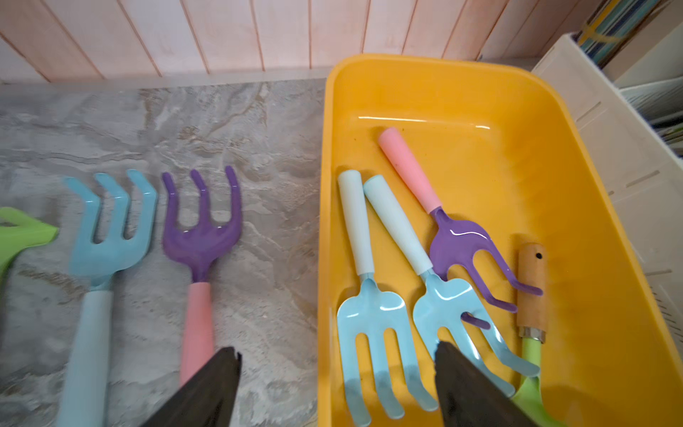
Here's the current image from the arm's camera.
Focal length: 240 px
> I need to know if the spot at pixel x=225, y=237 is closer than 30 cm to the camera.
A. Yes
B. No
A
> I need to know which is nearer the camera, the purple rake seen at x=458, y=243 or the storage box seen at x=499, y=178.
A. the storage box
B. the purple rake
B
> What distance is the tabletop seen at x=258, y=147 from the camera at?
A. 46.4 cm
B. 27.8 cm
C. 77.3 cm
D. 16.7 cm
B
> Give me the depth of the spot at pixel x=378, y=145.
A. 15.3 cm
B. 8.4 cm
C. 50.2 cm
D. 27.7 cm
D
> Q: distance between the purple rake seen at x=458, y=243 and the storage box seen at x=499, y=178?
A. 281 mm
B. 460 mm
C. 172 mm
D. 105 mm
D
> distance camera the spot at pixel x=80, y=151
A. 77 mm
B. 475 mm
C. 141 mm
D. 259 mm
D
